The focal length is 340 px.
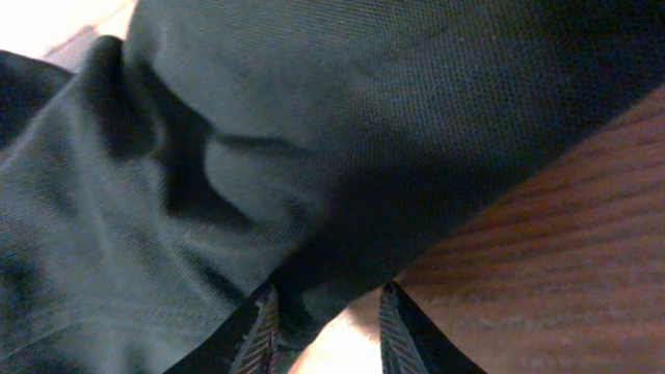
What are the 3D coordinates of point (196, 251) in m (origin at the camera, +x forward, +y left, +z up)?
(0.093, 0.037, -0.018)

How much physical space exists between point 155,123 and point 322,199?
6.0cm

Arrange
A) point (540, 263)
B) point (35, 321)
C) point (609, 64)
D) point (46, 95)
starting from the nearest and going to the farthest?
point (609, 64) < point (540, 263) < point (35, 321) < point (46, 95)

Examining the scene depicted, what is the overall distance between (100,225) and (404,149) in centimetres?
9.2

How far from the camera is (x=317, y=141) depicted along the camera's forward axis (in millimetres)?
87

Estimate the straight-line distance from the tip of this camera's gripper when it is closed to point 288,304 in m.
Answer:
0.011

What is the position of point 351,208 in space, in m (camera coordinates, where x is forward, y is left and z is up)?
(0.085, -0.006, -0.006)

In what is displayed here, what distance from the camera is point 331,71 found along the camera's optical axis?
0.269 feet

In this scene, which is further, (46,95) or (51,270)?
(46,95)

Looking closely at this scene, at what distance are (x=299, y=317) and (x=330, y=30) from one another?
0.246 ft

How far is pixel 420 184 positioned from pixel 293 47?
0.152 ft

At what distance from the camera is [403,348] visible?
68 mm

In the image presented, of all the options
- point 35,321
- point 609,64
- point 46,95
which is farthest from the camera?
point 46,95

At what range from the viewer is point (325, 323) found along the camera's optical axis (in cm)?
9.6

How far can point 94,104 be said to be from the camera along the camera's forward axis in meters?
0.102

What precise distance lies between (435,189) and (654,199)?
0.153 ft

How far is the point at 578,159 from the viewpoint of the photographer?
79mm

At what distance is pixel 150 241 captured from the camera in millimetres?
97

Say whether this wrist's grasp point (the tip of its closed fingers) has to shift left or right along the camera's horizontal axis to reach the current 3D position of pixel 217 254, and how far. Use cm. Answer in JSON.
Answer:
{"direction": "left", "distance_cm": 3.1}

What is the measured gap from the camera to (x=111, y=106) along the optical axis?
0.104 metres

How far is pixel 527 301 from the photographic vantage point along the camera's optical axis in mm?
85

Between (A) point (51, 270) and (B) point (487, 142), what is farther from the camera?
(A) point (51, 270)

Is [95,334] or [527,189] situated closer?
[527,189]

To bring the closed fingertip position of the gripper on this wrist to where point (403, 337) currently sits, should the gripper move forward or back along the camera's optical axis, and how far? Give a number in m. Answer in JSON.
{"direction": "back", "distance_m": 0.027}

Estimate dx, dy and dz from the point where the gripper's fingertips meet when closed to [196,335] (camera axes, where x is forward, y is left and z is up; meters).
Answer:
(0.004, 0.039, -0.009)

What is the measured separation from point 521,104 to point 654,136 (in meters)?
0.034

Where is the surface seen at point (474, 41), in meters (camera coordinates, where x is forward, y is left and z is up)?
(0.066, -0.029, 0.028)
